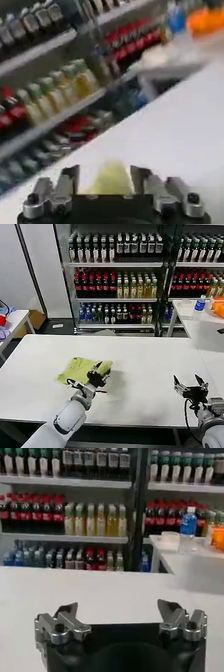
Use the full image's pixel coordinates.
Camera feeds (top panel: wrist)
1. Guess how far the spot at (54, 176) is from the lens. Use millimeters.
510 millimeters.
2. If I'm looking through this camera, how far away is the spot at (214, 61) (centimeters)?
76.3 centimeters.
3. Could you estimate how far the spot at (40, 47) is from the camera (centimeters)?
121.0 centimeters.
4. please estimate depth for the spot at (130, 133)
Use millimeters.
549 millimeters.
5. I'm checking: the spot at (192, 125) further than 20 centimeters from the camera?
Yes.
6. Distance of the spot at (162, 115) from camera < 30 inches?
Yes.
